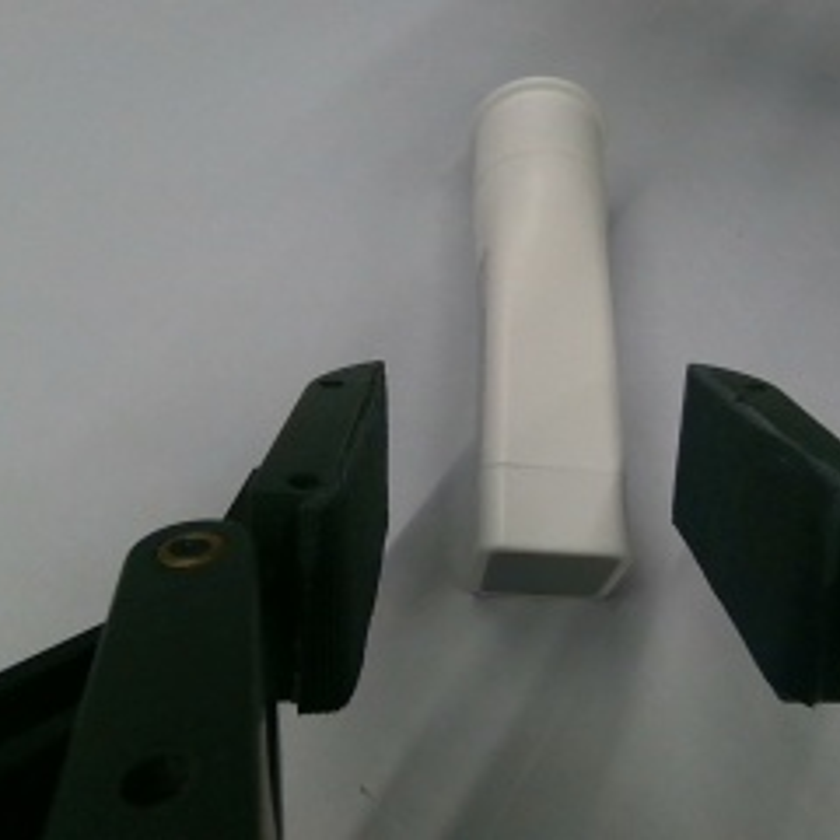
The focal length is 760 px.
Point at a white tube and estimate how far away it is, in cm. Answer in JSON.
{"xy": [547, 330], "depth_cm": 10.3}
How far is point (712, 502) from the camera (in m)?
0.091
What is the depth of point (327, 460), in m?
0.078
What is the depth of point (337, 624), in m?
0.072
